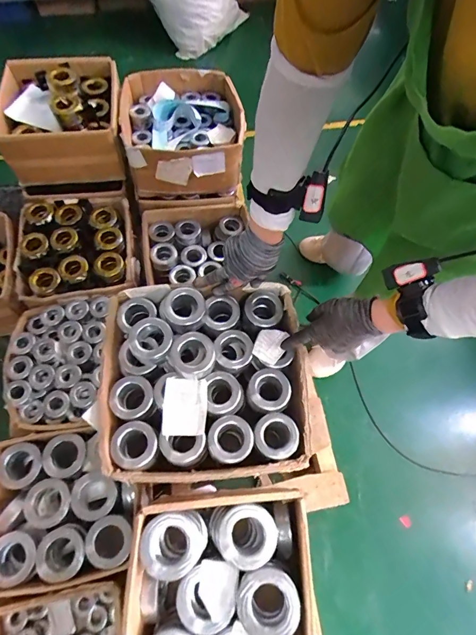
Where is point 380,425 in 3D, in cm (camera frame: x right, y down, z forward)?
(48.8, 36.9, 126.8)

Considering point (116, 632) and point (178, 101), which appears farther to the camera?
point (178, 101)

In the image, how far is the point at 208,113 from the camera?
1241mm

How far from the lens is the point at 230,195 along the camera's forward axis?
1.204 metres

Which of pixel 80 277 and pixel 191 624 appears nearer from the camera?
pixel 191 624

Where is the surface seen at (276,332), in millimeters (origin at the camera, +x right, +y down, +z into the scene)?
(69, 26, 658)

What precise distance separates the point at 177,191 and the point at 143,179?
4.17 inches

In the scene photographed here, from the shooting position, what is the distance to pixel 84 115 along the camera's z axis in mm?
1060

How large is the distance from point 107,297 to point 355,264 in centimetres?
79.4

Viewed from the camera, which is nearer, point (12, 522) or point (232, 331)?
point (232, 331)

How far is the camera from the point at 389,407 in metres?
1.316

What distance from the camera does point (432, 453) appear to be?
4.047 ft

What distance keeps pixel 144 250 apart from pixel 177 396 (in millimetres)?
759

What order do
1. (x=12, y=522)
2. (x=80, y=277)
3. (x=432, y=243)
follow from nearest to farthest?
(x=432, y=243), (x=12, y=522), (x=80, y=277)

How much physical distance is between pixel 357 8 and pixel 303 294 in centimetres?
117.1

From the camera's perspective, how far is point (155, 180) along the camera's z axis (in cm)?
109.6

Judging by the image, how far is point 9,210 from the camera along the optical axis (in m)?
1.411

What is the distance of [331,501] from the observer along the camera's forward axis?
102.1 cm

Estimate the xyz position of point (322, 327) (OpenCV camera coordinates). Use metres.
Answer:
(0.130, 0.016, 0.567)

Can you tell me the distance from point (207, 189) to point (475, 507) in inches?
50.52

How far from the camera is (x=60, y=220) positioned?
1.109 m

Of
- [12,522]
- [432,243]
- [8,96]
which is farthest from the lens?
[8,96]

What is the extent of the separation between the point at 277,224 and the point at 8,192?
1.248m
